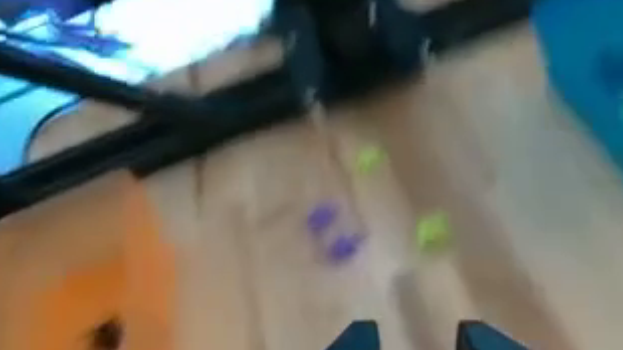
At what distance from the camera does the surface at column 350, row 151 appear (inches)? The camera sees the surface at column 350, row 151 at a depth of 21 in.
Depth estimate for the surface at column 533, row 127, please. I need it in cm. Seen from the camera, the surface at column 533, row 127 lies at a depth of 49 cm.
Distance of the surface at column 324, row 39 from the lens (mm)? The camera is separated from the surface at column 324, row 39 by 577 mm.
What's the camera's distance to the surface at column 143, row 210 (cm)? The surface at column 143, row 210 is at a depth of 50 cm.
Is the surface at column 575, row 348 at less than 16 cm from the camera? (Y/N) N
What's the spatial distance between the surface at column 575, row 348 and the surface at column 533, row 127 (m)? The straight-line distance between the surface at column 575, row 348 and the surface at column 533, row 127 is 0.20 m.
